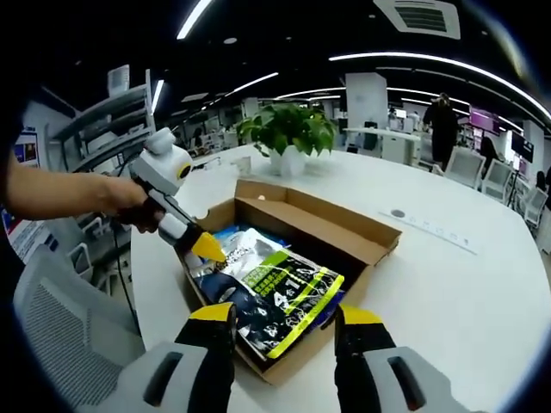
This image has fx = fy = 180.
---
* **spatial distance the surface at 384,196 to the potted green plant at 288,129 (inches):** 15.2
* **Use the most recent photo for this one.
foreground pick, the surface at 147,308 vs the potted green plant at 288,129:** surface at 147,308
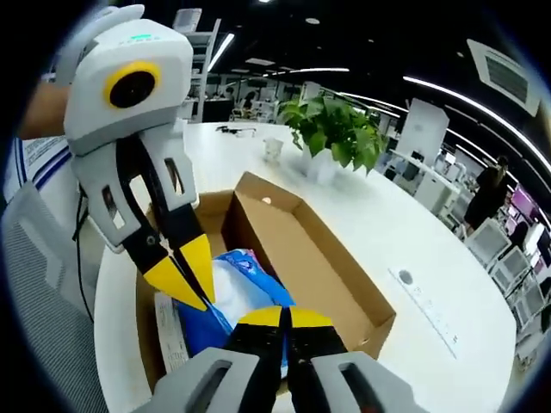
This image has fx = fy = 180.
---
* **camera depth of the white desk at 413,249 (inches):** 16.6
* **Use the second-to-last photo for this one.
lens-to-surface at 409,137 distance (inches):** 93.3
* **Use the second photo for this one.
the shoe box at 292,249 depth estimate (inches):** 10.3
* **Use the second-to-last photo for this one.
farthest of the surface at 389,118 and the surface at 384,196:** surface at 389,118
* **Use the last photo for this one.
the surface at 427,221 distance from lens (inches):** 23.6
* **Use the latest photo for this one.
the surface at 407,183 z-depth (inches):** 144.7
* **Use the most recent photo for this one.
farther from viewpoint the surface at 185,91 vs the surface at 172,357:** surface at 172,357
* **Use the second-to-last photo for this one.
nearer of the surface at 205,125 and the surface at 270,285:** surface at 270,285
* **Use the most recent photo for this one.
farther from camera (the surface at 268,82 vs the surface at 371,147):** surface at 268,82
